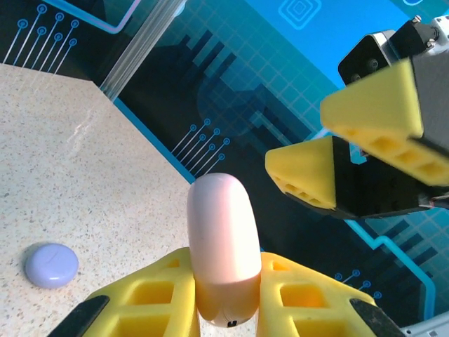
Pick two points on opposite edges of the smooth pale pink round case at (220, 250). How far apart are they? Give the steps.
Real size ≈ 2.0 cm
Opposite edges: (190, 254), (259, 245)
Size in the image = sqrt((259 - 190)^2 + (254 - 245)^2) = 70 px
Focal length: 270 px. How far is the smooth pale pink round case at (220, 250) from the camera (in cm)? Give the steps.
Distance from the camera = focal length * real size / size in the image = 270 * 2.0 / 70 = 7.7 cm
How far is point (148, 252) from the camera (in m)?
0.42
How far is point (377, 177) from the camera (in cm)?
19.3
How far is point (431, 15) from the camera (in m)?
0.55
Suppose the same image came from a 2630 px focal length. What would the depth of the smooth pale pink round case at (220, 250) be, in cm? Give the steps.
Distance from the camera = focal length * real size / size in the image = 2630 * 2.0 / 70 = 75.1 cm
